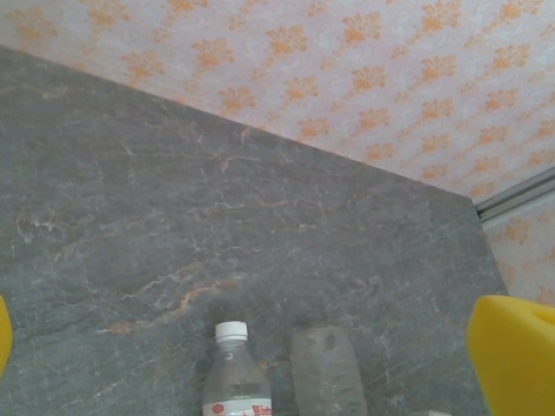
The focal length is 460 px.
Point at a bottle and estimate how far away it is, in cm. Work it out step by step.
Pixel: (327, 381)
Opposite edges: (294, 383), (358, 373)
Apparent size = √((358 − 294)² + (383 − 373)²) = 65 px
True size ≈ 7.1 cm
Depth = focal length × true size ÷ apparent size = 460 × 7.1 ÷ 65 = 50.2 cm
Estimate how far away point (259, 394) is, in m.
0.424
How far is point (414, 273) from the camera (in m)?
0.727
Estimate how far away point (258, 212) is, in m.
0.625
